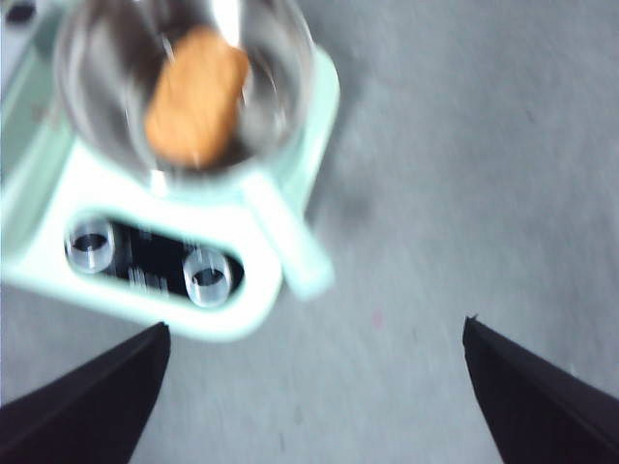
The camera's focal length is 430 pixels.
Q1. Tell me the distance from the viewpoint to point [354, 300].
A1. 400 mm, roughly.

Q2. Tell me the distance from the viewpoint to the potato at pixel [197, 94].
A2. 266 mm, roughly.

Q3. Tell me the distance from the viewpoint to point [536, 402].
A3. 88 mm, roughly.

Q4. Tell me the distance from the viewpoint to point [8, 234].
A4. 299 mm, roughly.

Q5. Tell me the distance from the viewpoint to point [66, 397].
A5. 82 mm, roughly.

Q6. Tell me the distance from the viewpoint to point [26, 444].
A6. 70 mm, roughly.

